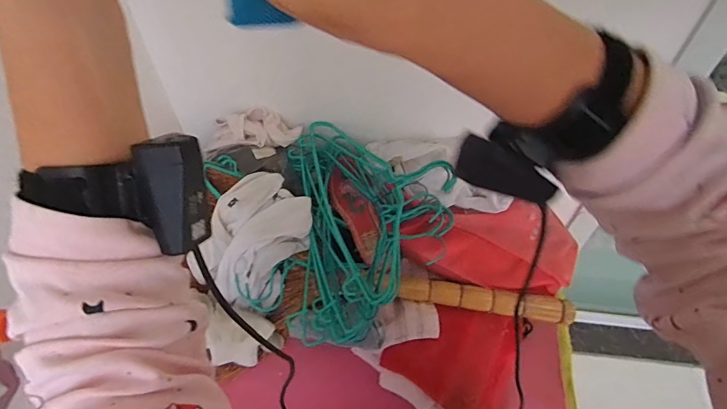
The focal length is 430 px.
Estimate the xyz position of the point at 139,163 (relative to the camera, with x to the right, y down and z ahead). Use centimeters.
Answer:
(-12.5, -2.3, 24.2)

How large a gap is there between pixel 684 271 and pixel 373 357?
1.893 ft

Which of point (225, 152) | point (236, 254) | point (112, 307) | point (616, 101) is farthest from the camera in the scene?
point (225, 152)

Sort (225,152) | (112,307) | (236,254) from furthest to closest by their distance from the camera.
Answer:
1. (225,152)
2. (236,254)
3. (112,307)

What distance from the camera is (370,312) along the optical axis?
2.127 feet

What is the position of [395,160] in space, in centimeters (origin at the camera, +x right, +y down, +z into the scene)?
(6.0, -8.3, 81.5)

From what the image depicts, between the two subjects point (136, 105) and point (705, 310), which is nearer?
point (705, 310)

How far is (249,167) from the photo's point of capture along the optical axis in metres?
0.81

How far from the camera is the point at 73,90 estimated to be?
23.7 centimetres

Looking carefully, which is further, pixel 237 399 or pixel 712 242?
pixel 237 399

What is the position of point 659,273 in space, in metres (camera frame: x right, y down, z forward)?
(0.185, 0.043, 0.270)

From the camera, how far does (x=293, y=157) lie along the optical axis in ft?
2.76

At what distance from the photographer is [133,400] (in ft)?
0.81

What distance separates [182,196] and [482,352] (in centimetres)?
63.0

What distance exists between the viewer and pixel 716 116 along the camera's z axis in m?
0.24

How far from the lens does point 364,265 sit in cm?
77.8

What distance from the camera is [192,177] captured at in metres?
0.25

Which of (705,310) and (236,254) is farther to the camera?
(236,254)

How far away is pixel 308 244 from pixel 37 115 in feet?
1.75

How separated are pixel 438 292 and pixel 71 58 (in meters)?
0.64

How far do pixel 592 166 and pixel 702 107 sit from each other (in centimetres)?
6.2

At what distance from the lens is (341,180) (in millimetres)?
860

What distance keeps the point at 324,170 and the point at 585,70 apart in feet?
2.14
